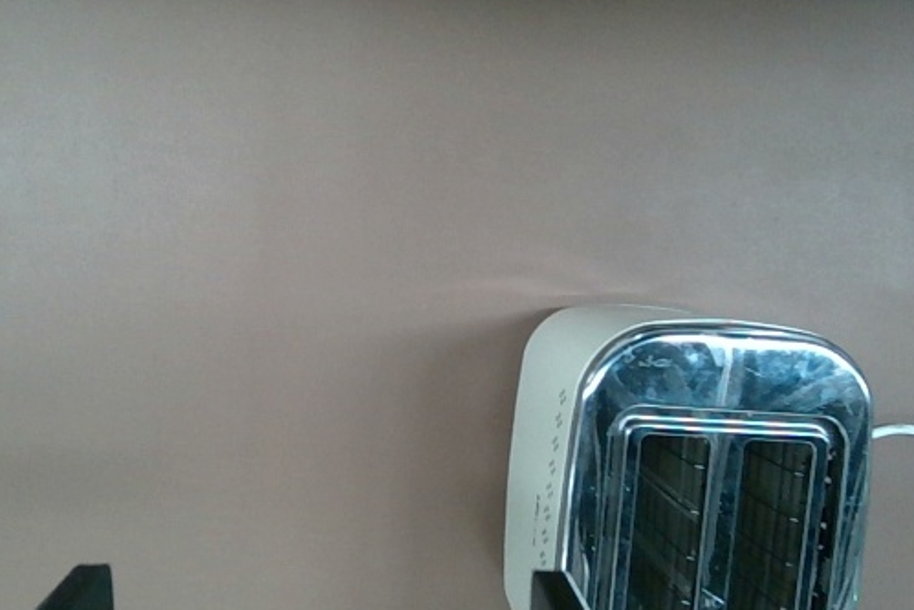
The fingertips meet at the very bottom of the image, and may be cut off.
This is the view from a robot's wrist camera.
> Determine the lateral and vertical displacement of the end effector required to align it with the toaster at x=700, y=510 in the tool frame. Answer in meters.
0.181 metres to the right; 0.057 metres down
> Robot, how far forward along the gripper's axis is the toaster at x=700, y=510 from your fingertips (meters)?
roughly 0.192 metres
